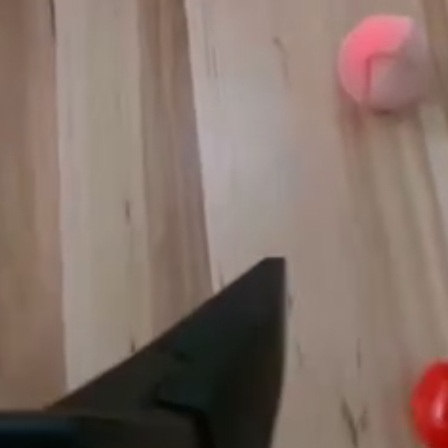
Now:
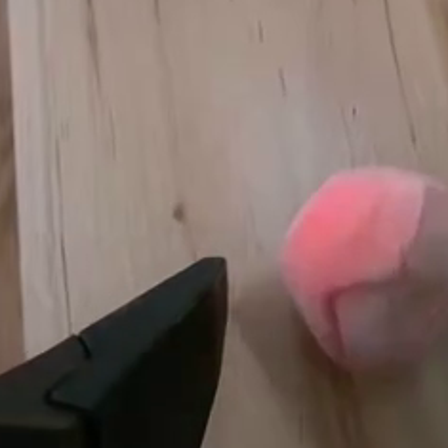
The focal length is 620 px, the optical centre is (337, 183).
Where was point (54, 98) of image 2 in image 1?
out of view
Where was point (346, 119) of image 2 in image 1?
[364, 7]
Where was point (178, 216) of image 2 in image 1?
[276, 43]
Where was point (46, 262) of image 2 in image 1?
[205, 58]
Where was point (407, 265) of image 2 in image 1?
[402, 50]
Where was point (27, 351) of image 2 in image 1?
[196, 100]
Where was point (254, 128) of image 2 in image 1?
[316, 6]
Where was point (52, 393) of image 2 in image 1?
on the gripper
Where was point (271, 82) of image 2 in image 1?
out of view
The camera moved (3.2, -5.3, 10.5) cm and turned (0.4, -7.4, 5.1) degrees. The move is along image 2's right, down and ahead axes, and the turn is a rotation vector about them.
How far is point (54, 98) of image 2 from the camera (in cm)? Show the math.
Match in image 1: out of view, so can't triangulate
Depth: about 12.3 cm
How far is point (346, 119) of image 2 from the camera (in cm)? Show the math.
Match in image 1: (364, 7)
Lens distortion: small
Without the rotation = (364, 7) rotated by (-0.4, 7.4, -5.1) degrees = (429, 4)
Disparity in y = 4 - 119 = -115 px
Pixels from centre = 4 - 183 = -179 px
Depth = (focal length * move down - pixels from centre * move ahead) / disparity = (620 * (-5.3) - (-179) * 10.5) / (-115) = (-3286 - (-1879.5)) / (-115) = -1406.5 / (-115) = 12.2 cm
